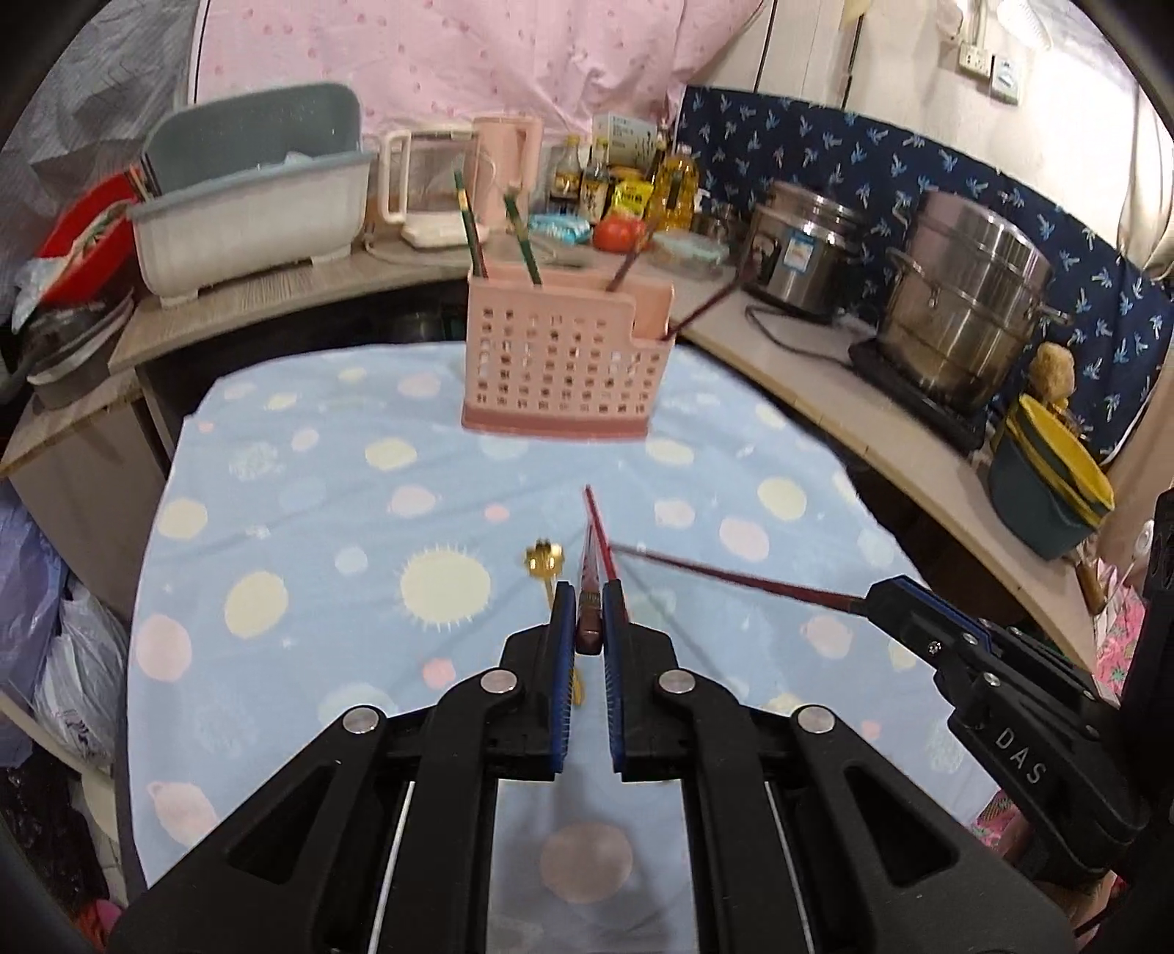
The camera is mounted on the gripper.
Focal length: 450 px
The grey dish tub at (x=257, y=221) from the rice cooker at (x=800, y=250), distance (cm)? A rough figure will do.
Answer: 92 centimetres.
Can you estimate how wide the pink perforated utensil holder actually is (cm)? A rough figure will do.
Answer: 18 centimetres.
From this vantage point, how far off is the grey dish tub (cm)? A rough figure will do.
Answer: 43 centimetres.
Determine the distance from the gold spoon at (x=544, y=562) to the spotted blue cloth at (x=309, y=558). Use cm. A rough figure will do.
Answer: 17 centimetres.
